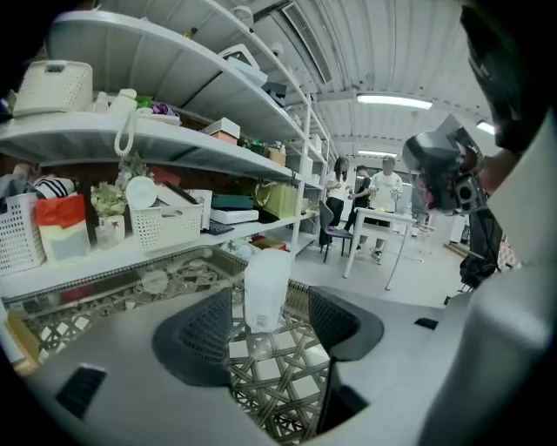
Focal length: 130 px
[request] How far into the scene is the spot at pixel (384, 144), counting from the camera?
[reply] roughly 278.1cm
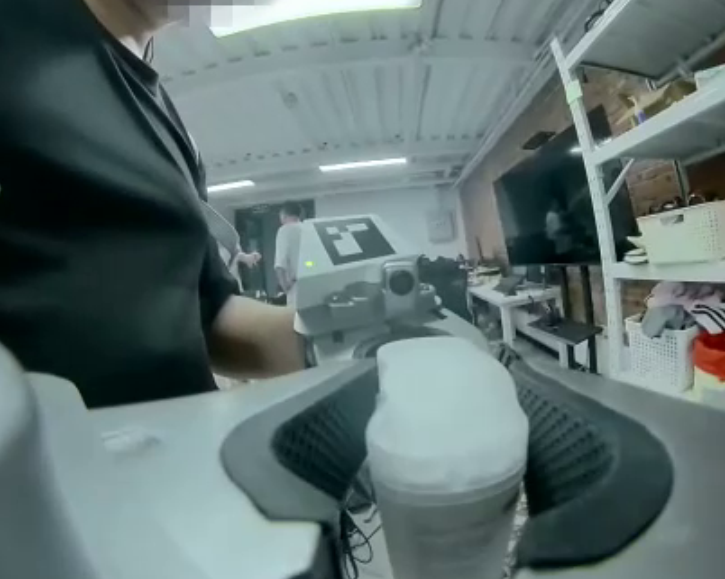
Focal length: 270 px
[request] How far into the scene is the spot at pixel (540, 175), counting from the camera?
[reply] roughly 122.6cm
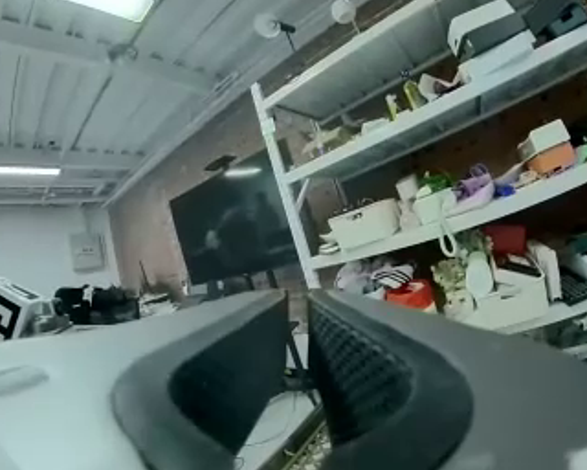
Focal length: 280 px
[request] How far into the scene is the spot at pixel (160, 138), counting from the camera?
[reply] roughly 325.1cm
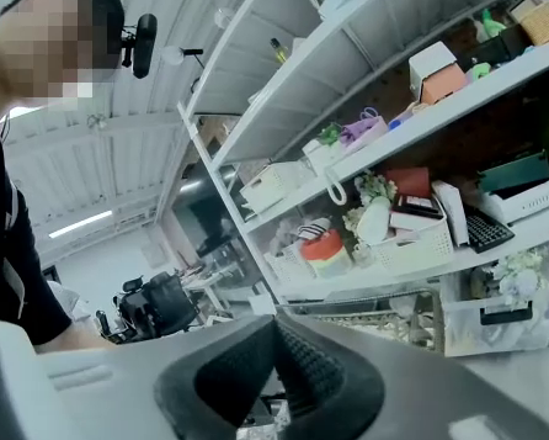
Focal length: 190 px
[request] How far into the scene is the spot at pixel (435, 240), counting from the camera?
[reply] roughly 42.4cm
